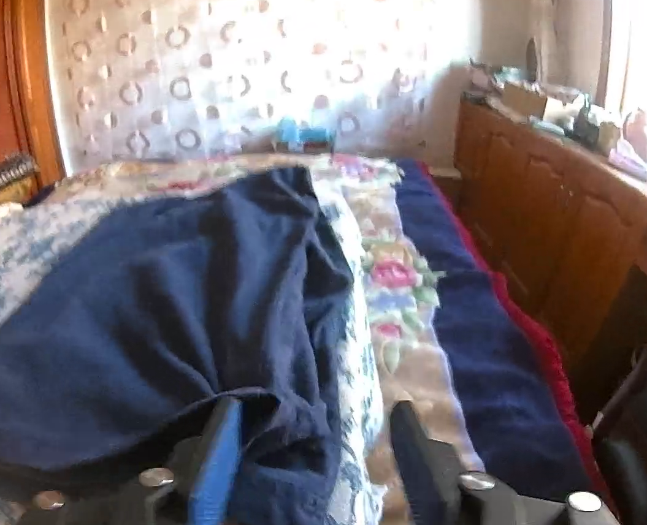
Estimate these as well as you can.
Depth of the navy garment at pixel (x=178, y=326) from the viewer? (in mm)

188 mm

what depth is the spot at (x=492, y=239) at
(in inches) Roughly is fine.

65 in

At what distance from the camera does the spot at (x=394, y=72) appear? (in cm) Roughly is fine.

183 cm

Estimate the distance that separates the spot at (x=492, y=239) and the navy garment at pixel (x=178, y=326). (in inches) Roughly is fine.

68 in

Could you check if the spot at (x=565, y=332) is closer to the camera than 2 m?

yes

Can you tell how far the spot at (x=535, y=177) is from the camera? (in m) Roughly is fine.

1.28 m

